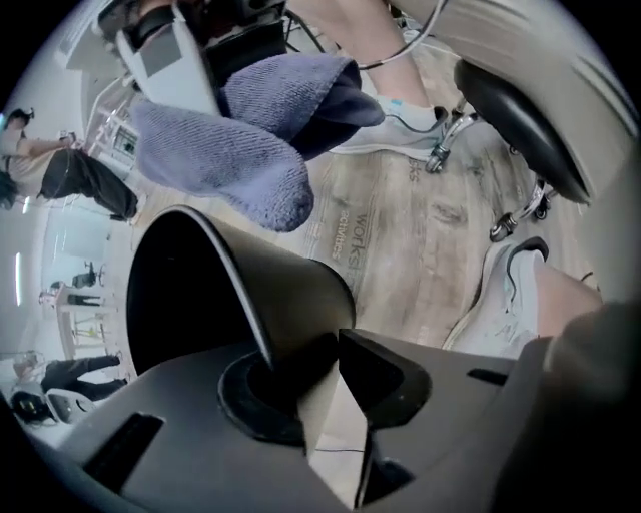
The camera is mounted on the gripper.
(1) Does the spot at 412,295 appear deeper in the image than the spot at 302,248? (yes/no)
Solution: No.
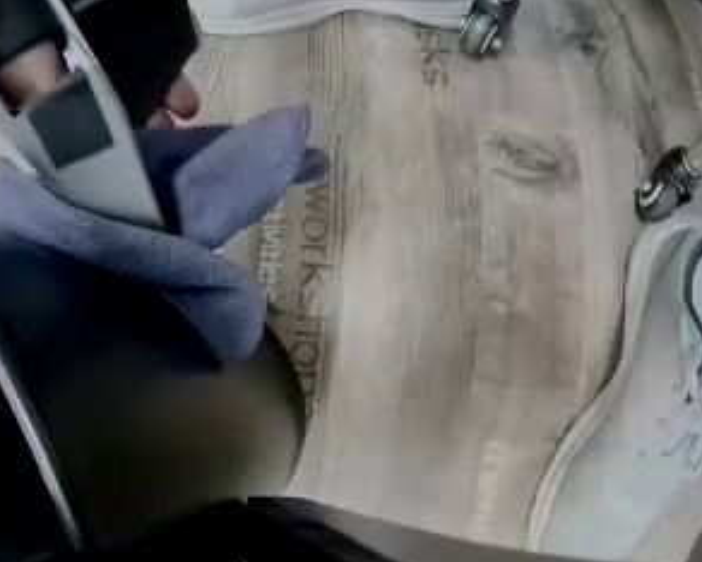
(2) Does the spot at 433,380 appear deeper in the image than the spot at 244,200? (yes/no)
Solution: Yes.
